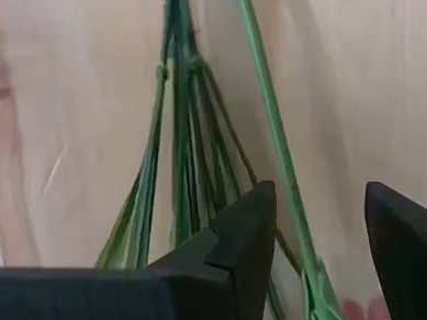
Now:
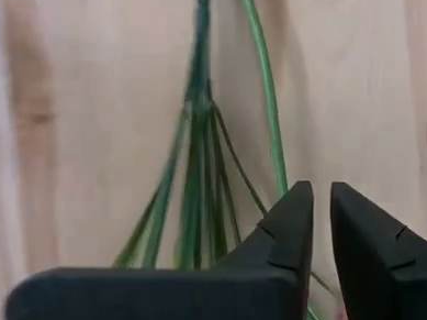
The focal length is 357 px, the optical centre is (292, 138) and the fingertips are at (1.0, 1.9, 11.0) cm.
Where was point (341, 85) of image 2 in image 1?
[359, 21]
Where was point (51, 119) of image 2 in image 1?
[9, 93]
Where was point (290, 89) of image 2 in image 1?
[293, 34]
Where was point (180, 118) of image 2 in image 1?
[159, 77]
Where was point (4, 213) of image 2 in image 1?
out of view
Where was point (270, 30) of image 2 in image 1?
out of view
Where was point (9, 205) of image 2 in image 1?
out of view
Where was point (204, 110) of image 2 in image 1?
[187, 66]
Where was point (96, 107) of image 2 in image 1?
[59, 75]
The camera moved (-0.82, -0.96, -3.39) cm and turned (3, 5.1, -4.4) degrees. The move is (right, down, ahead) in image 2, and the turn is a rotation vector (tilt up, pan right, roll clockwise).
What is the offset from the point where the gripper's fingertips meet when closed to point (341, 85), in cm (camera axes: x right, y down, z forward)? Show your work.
In image 1: (359, 21)
Lens distortion: small
Corrected for the turn = (359, 21) rotated by (-3, -5.1, 4.4) degrees = (334, 47)
Disparity in y = 47 - 85 = -38 px
Pixels from centre = 47 - 138 = -91 px
Depth = (focal length · move down - pixels from centre · move ahead) / disparity = (357 · (-0.96) - (-91) · (-3.39)) / (-38) = (-342.72 - 308.49) / (-38) = -651.21 / (-38) = 17.1 cm
Right of the camera = (x - centre x) · depth / focal length = (341 - 292) · 17.1 / 357 = 2.3 cm
Down from the camera = (y - centre y) · depth / focal length = (85 - 138) · 17.1 / 357 = -2.5 cm
Offset = (right, down, depth) - fingertips = (2.3, -2.5, 17.1) - (1.0, 1.9, 11.0) = (1.3, -4.4, 6.1) cm
Between the fingers? no
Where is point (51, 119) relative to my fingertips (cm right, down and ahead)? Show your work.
In image 1: (9, 93)
Lens distortion: small
Corrected for the turn = (9, 93) rotated by (-3, -5.1, 4.4) degrees = (-40, 85)
Disparity in x = -40 - 51 = -91 px
Pixels from centre = -40 - 292 = -332 px
Depth = (focal length · move right - pixels from centre · move ahead) / disparity = (357 · (-0.82) - (-332) · (-3.39)) / (-91) = (-292.74 - 1125.48) / (-91) = -1418.22 / (-91) = 15.6 cm
Right of the camera ≈ -10.7 cm
Down from the camera ≈ -0.8 cm
Offset = (right, down, depth) - fingertips = (-10.7, -0.8, 15.6) - (1.0, 1.9, 11.0) = (-11.7, -2.7, 4.6) cm
Between the fingers? no
